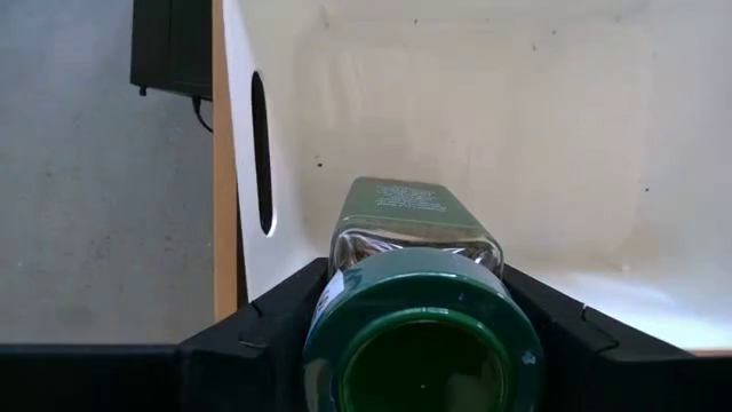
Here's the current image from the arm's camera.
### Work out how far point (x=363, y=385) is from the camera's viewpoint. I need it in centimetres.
6.3 cm

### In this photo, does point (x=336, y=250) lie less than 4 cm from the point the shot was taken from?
no

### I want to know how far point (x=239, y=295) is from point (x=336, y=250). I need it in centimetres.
5.4 cm

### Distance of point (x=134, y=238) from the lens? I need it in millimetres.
893 mm

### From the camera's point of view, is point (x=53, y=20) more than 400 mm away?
yes

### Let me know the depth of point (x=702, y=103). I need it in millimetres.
189 mm

